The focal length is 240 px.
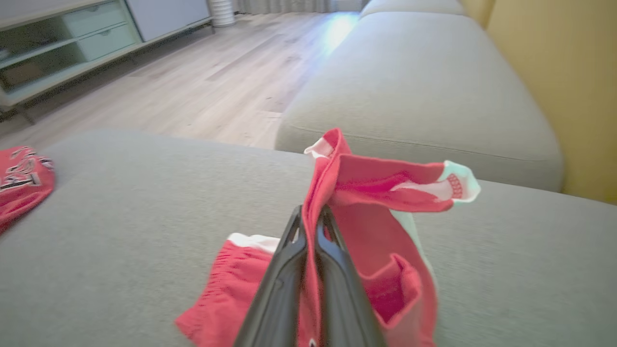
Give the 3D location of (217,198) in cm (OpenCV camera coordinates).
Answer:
(-11.2, 0.8, 29.1)

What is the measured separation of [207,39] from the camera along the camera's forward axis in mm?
2444

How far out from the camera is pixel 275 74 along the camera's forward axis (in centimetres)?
161.3

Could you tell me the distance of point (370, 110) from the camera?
1.562 ft

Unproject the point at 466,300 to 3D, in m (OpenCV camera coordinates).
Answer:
(0.131, 0.090, 0.193)

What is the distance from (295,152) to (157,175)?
0.260 m

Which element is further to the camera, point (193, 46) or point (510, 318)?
point (193, 46)

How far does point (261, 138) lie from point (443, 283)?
0.999 metres

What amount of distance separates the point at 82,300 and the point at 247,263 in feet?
0.580

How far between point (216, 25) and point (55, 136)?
2263mm

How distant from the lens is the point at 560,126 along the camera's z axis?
0.454 metres

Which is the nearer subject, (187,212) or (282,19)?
(187,212)

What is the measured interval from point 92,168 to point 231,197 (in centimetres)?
25.9

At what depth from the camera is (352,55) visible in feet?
2.276

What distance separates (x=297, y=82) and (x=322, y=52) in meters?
0.599

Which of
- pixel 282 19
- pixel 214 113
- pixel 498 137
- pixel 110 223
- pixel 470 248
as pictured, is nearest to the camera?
pixel 470 248

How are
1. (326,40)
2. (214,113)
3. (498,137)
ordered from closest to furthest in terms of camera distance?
(498,137), (214,113), (326,40)

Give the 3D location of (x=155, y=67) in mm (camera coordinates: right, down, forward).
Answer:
(-1264, -1033, 1913)

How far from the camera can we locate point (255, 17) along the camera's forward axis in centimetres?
310.0

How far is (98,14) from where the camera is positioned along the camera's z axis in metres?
1.540

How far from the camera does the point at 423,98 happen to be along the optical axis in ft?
1.585

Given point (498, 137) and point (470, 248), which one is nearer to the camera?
point (470, 248)

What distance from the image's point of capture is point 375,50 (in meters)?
0.696
